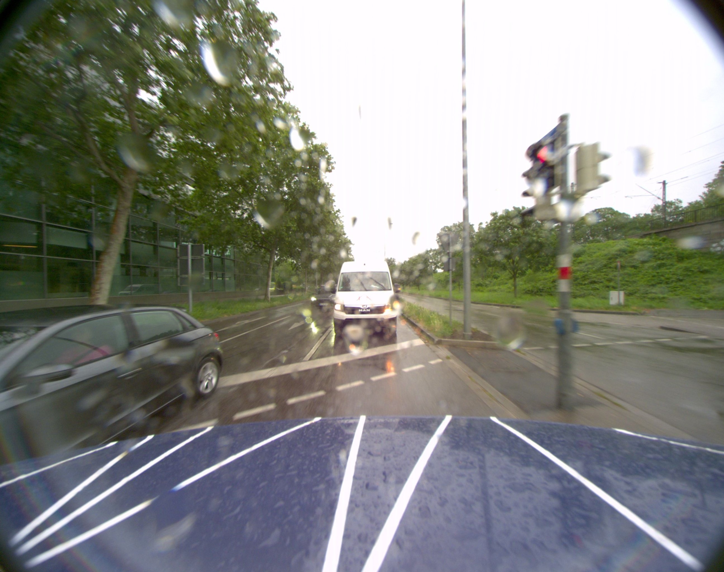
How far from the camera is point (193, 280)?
13.8 m

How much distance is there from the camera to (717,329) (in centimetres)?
978

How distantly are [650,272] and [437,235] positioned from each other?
1545 inches

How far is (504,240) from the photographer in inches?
863

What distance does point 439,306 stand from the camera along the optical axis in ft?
69.3

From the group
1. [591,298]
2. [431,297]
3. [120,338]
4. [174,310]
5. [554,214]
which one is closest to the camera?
[120,338]

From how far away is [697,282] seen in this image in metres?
17.8

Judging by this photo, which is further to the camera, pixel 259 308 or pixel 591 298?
pixel 591 298

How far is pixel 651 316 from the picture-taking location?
13800mm

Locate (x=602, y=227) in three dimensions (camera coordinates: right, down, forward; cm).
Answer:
(5055, -1298, 5387)

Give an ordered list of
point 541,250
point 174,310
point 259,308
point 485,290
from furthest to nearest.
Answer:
point 485,290
point 541,250
point 259,308
point 174,310

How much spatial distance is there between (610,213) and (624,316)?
59008 mm

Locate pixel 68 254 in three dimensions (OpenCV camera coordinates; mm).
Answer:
(-23900, -2825, 20598)

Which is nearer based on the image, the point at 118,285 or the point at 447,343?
the point at 447,343

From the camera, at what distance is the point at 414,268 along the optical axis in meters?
66.0

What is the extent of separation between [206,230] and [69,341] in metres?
18.4

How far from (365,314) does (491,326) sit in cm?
578

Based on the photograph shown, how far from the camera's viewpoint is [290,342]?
784cm

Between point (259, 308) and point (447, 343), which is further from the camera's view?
point (259, 308)

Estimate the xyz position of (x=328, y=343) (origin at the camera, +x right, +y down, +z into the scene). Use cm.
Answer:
(-103, 162, 757)

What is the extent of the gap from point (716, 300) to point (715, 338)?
1314 cm

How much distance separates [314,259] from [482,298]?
23898 millimetres

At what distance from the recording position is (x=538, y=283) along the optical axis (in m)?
28.5
